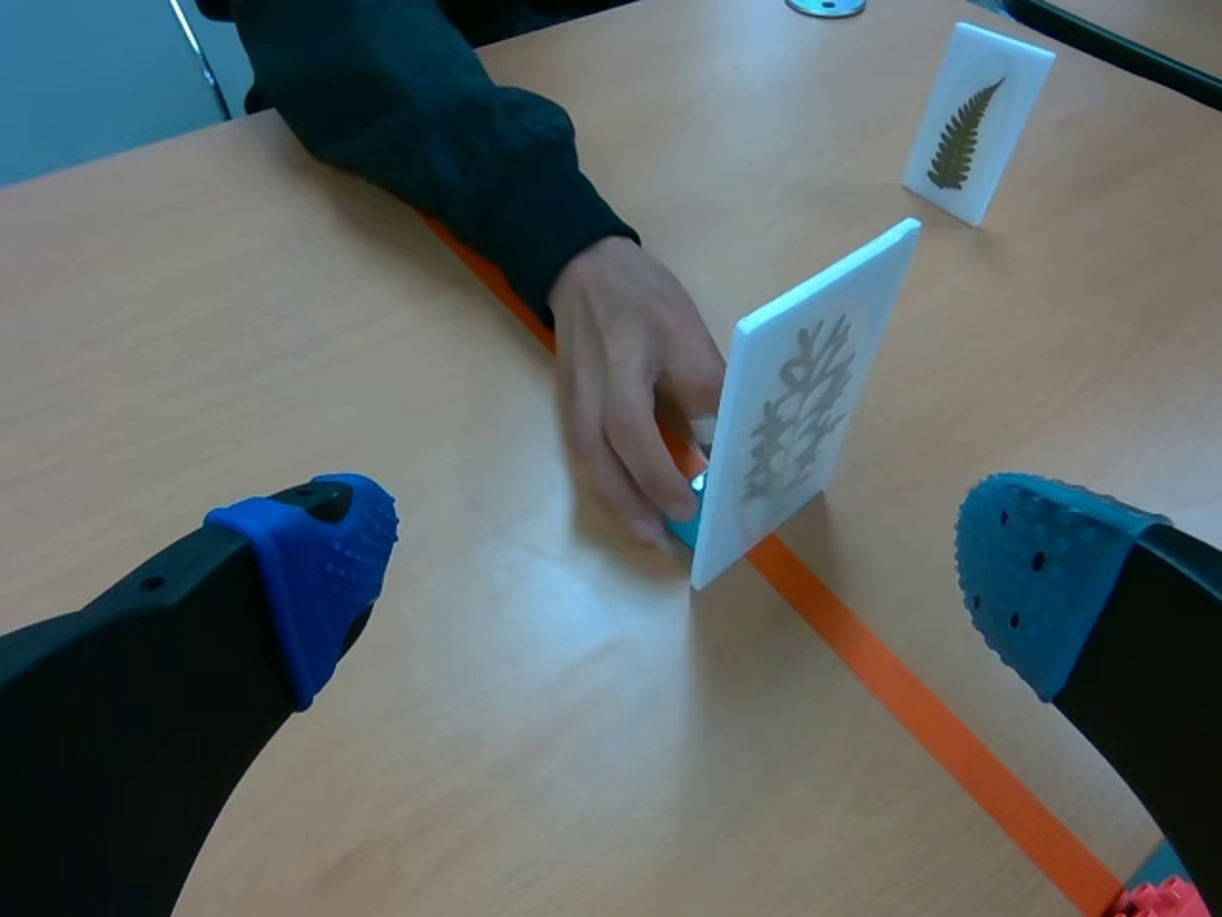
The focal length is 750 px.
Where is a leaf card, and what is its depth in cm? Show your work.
Pixel: (990, 77)
Edge pixels: (928, 105), (1017, 140)
Apparent size = √((1017 - 928)² + (140 - 105)²) = 96 px
Actual size ≈ 6.1 cm
Distance = focal length × actual size / apparent size = 750 × 6.1 / 96 = 47.7 cm
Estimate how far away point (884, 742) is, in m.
0.295
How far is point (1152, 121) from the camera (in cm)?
55.4
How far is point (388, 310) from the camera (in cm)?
43.0
